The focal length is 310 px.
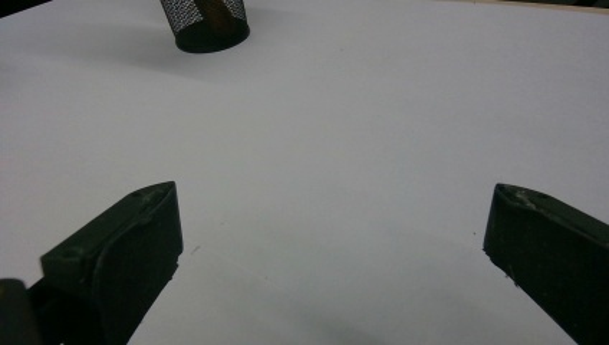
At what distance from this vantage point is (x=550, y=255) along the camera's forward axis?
0.07 metres

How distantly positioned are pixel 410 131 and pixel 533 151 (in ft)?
0.25

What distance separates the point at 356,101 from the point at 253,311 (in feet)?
0.57

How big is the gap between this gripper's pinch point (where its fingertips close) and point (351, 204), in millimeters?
69

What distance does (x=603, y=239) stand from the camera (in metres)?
0.06

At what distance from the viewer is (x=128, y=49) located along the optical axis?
348 millimetres

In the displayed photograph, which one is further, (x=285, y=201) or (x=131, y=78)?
(x=131, y=78)

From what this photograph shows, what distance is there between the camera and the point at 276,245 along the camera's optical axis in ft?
0.54

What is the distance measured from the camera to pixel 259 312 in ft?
0.46

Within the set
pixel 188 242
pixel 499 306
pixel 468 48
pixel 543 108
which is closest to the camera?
pixel 499 306

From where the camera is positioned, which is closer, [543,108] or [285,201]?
[285,201]

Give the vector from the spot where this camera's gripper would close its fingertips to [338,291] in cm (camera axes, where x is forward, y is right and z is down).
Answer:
(3.2, 0.7, 4.7)

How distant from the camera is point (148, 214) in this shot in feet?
0.23

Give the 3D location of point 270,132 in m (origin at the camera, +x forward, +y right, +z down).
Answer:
(0.227, -0.024, -0.029)

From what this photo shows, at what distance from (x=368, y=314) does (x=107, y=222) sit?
0.11 meters

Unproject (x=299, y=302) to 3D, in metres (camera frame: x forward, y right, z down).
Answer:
(0.142, -0.002, 0.059)

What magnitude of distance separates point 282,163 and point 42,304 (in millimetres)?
158

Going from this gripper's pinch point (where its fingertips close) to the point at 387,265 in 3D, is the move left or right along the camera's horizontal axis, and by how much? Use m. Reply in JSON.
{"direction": "right", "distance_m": 0.032}

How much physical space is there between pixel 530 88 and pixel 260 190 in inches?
8.87

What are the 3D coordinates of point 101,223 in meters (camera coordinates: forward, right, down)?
(0.063, -0.041, 0.010)

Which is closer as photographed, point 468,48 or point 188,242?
point 188,242

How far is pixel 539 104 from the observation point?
0.753ft

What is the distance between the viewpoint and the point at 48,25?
1.368 feet

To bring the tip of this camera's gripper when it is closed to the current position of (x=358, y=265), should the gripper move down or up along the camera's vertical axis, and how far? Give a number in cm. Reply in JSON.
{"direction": "down", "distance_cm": 3.7}

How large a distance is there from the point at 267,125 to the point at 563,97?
224mm

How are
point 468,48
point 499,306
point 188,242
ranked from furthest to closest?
1. point 468,48
2. point 188,242
3. point 499,306

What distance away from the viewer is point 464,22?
1.095 feet
